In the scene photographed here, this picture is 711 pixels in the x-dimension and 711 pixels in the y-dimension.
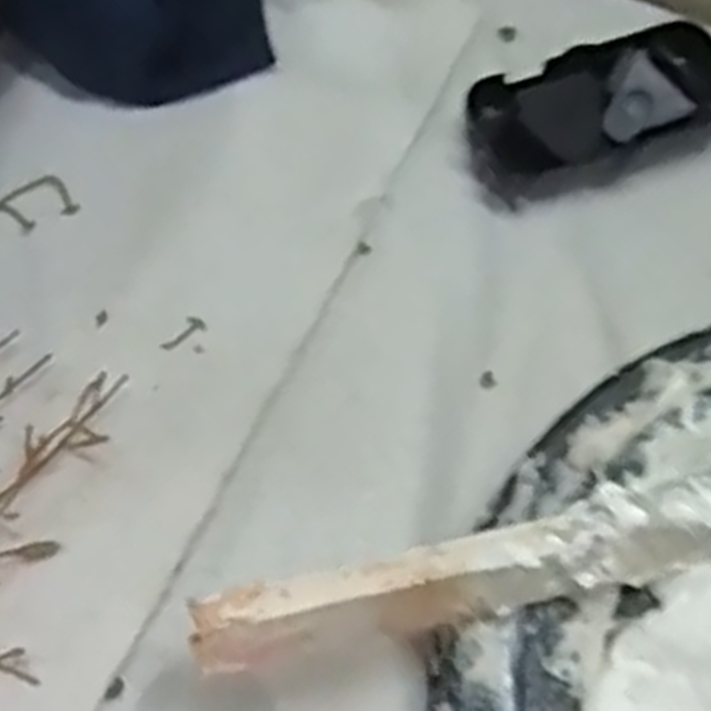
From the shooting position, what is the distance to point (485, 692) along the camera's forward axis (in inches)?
14.87

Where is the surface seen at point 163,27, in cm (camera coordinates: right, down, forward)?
(-8.1, -13.7, 51.3)

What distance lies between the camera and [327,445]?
0.46 metres

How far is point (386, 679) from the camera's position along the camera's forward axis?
0.41 m

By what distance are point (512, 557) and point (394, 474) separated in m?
0.09

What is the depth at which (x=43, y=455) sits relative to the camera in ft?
1.47

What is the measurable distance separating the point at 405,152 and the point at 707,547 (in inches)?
8.24

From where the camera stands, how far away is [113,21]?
51.0 centimetres

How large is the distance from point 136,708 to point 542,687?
140 mm

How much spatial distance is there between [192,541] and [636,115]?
0.824 feet

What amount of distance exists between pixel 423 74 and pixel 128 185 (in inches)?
5.31

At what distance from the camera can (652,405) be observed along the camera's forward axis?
1.366ft

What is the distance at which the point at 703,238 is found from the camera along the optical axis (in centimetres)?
49.0

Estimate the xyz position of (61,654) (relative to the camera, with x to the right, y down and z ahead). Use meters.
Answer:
(-0.102, 0.104, 0.416)

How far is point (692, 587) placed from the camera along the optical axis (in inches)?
15.58

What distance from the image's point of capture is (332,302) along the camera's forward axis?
1.569 ft

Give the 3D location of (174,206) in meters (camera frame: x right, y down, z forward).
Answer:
(-0.074, -0.060, 0.495)
